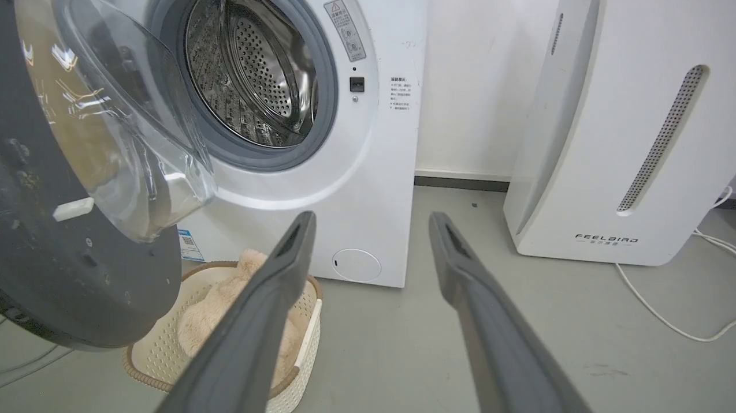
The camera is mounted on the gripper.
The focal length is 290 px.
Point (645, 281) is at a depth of 686 mm.
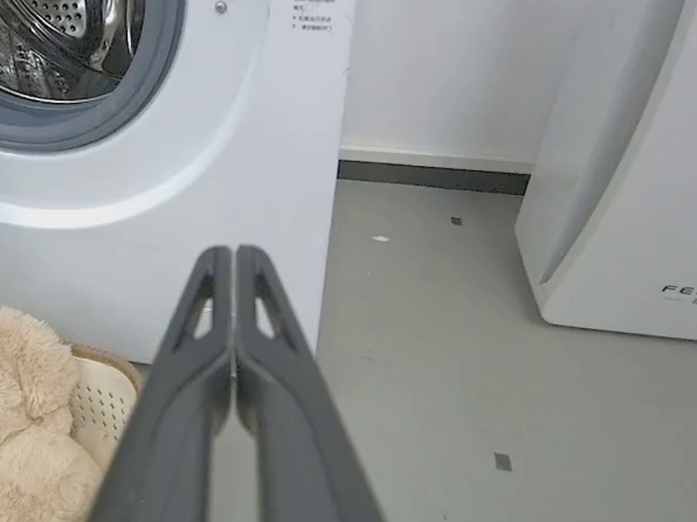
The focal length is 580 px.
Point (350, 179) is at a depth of 1096 mm.
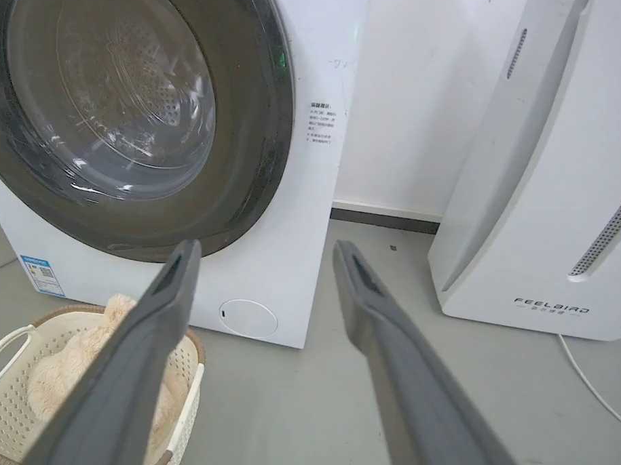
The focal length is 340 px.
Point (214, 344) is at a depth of 661 mm.
